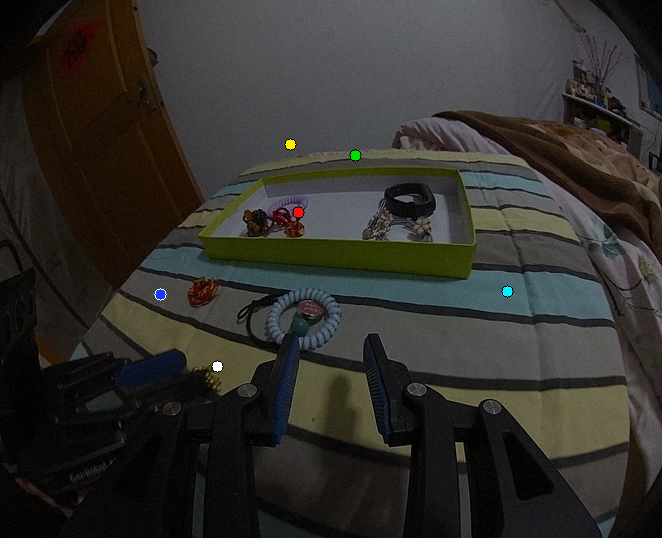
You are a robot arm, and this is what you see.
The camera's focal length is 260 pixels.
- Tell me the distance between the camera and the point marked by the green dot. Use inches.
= 17.0
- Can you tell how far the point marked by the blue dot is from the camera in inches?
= 10.1
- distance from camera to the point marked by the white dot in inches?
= 6.8
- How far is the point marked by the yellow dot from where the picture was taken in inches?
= 47.3
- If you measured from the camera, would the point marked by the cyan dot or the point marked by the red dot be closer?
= point marked by the cyan dot
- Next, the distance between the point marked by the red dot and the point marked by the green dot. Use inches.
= 8.4
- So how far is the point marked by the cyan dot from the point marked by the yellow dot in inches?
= 51.4
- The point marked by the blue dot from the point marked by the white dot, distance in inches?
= 6.0
